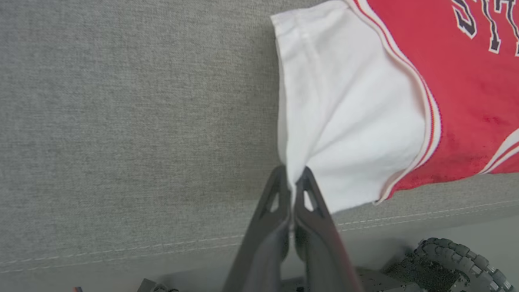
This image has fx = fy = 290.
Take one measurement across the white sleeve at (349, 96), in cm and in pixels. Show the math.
Physical size ~ 12.4 cm
Endpoints: (345, 3), (355, 205)
Size in pixels = sqrt((355 - 345)**2 + (205 - 3)**2) = 202 px
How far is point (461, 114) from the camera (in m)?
0.205
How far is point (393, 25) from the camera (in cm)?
19.1
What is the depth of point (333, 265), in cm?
6.6
